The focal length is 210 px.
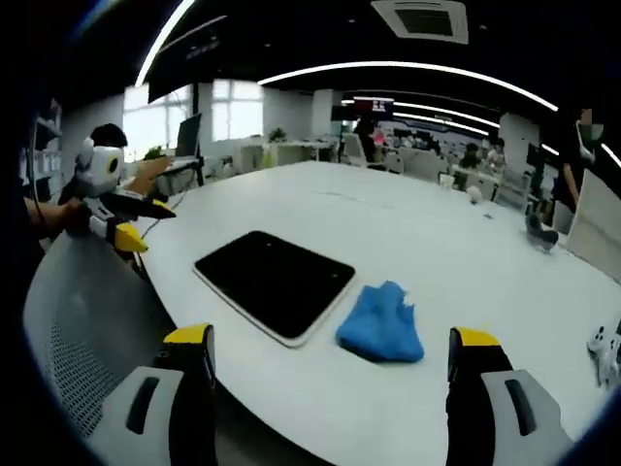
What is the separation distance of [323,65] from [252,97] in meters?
2.205

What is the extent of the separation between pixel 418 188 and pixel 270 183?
2.123 feet

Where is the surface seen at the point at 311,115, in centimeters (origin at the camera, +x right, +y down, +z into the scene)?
(-34.6, -417.2, 609.0)

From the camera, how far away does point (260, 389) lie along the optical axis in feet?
0.474

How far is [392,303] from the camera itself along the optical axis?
220 millimetres

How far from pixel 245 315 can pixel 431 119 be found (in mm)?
6323

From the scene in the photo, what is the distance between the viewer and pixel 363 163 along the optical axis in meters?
2.146

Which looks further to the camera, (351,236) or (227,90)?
(227,90)

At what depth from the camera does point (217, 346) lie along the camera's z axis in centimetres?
18.0

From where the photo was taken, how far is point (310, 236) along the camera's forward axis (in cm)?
40.4

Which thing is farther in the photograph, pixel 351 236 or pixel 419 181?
pixel 419 181

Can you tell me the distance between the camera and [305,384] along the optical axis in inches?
6.06

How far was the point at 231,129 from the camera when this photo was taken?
433.8 centimetres

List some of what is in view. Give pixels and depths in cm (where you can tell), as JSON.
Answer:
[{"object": "table", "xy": [417, 233], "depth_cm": 43.8}, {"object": "mirror", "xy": [275, 282]}]

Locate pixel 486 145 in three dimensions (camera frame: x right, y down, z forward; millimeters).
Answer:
(4014, -2259, 3415)

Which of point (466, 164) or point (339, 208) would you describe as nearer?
point (339, 208)

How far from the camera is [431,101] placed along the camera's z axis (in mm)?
4188

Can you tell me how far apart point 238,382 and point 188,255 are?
264 mm
